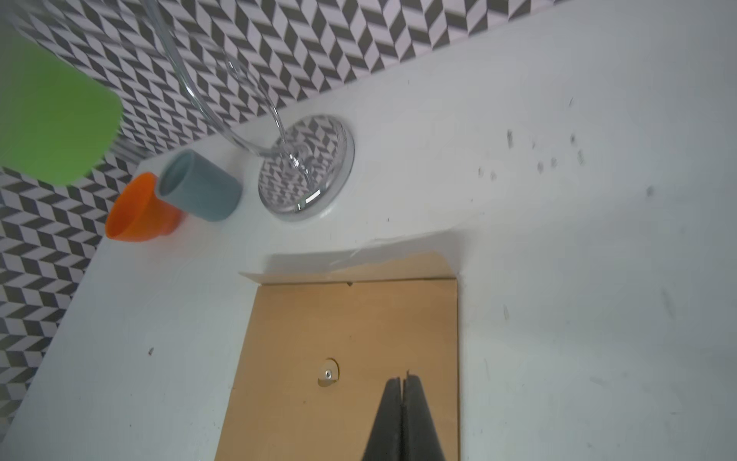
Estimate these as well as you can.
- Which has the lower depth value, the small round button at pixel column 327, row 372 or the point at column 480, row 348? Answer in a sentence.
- The point at column 480, row 348 is closest.
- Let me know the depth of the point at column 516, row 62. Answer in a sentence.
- That's 28.7 centimeters.
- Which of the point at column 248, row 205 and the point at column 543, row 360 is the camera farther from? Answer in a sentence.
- The more distant is the point at column 248, row 205.
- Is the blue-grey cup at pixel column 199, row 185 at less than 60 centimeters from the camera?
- Yes.
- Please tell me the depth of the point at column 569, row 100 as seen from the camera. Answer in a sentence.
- The camera is 24.5 centimeters from the point at column 569, row 100.
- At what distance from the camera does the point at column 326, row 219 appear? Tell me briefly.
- 30.8 centimeters, roughly.
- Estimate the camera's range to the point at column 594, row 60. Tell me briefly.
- About 25.1 centimeters.
